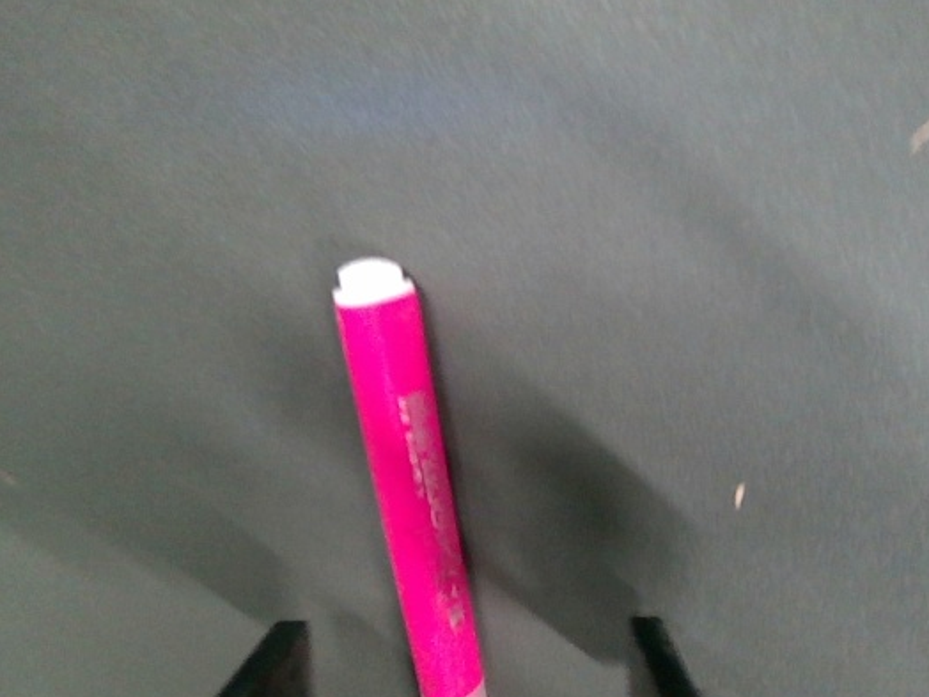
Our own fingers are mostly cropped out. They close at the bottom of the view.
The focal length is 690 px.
Say whether the pink marker near [376, 300] is less than 38 mm from the pincer tips.
A: No B: Yes
A: No
